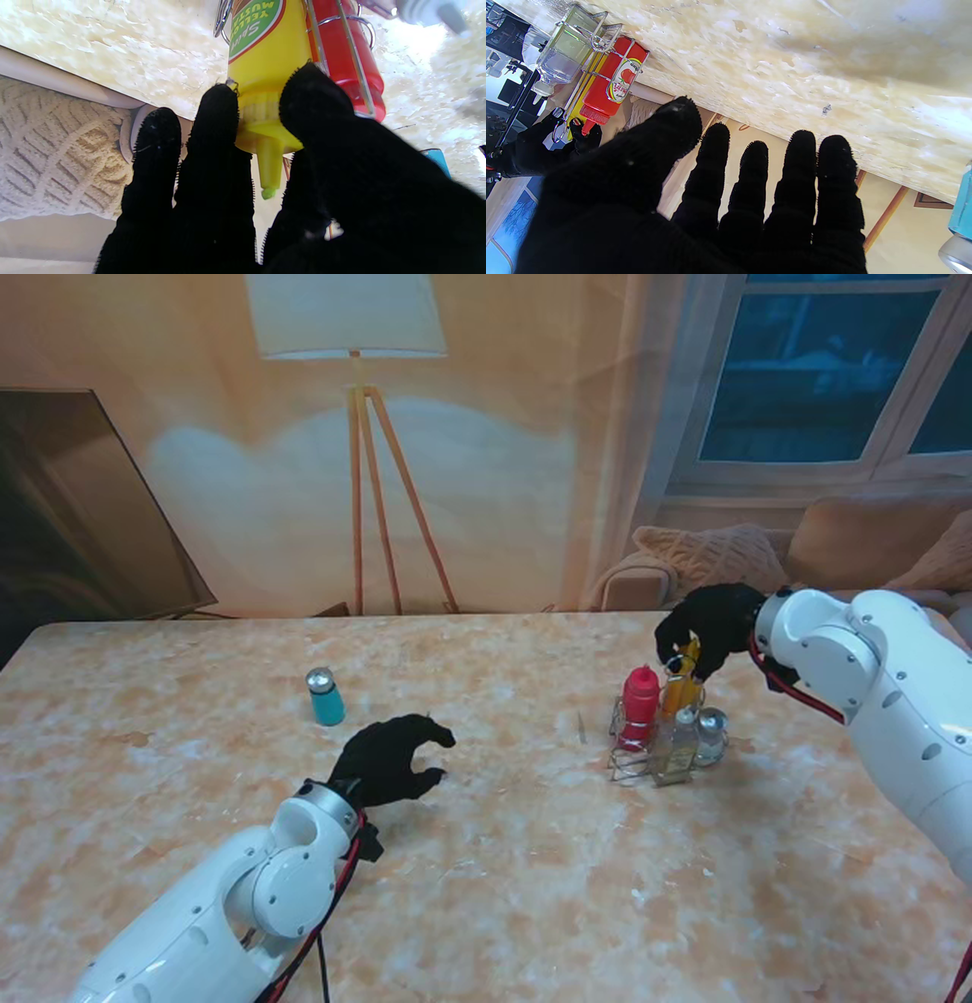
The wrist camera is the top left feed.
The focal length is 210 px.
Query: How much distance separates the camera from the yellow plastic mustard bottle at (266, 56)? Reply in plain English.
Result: The camera sees the yellow plastic mustard bottle at (266, 56) at a depth of 0.107 m.
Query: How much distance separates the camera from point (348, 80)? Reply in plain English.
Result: The camera sees point (348, 80) at a depth of 0.124 m.
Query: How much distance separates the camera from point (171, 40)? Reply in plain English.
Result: The camera sees point (171, 40) at a depth of 0.251 m.
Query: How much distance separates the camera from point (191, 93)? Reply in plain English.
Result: The camera sees point (191, 93) at a depth of 0.338 m.
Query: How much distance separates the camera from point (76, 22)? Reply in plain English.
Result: The camera sees point (76, 22) at a depth of 0.237 m.
